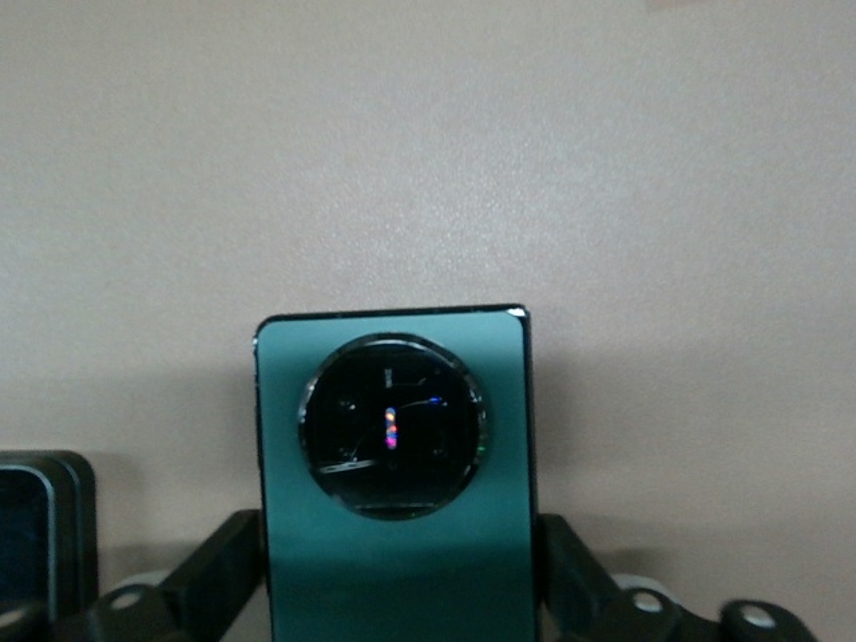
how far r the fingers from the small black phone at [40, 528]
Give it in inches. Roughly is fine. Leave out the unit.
4

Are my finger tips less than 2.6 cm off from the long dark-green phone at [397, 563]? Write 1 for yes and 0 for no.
0

